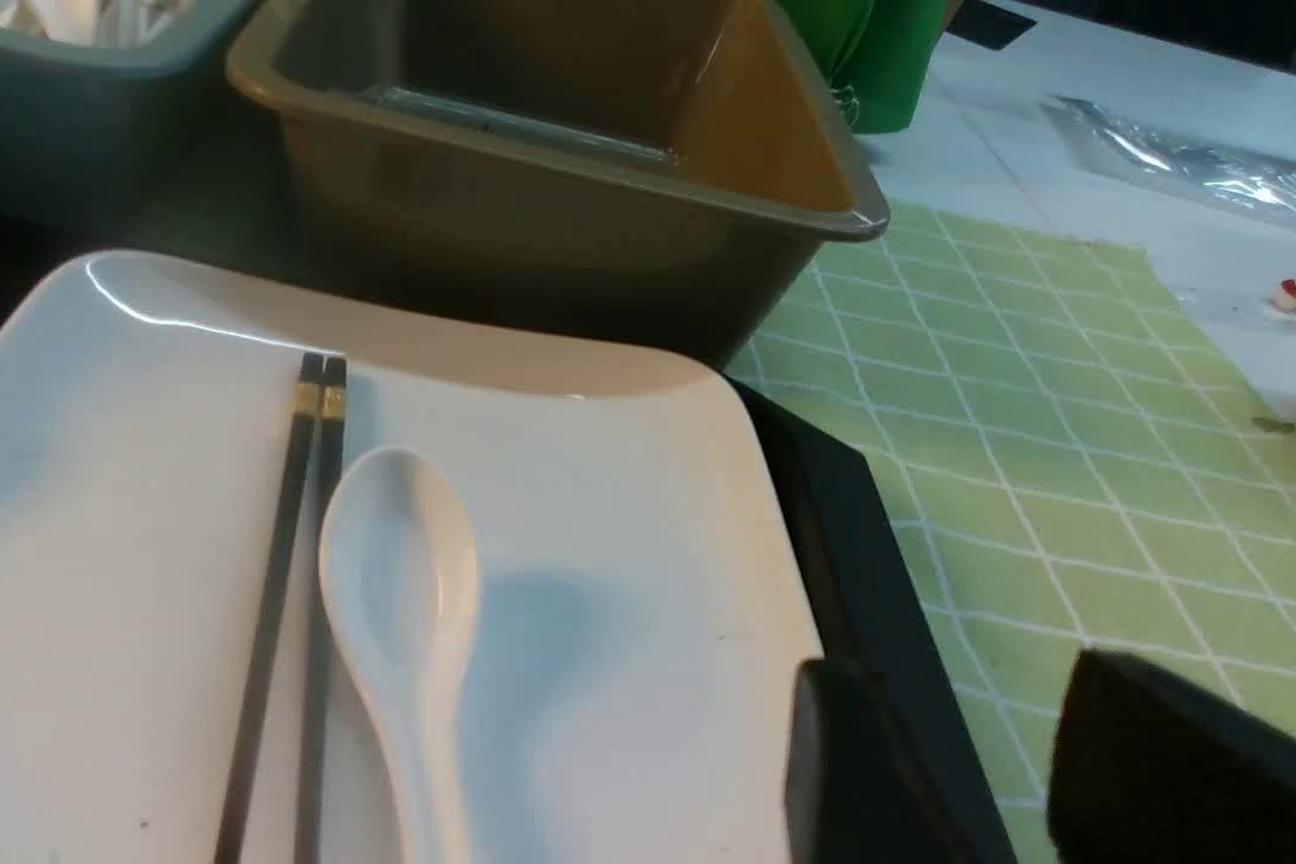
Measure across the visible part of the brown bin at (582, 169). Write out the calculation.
Actual span ≈ 20.8 cm
Edge pixels: (294, 182), (874, 182)
Span in pixels = 874 - 294 = 580 px
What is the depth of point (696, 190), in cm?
36.2
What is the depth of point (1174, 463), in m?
0.482
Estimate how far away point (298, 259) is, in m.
0.444
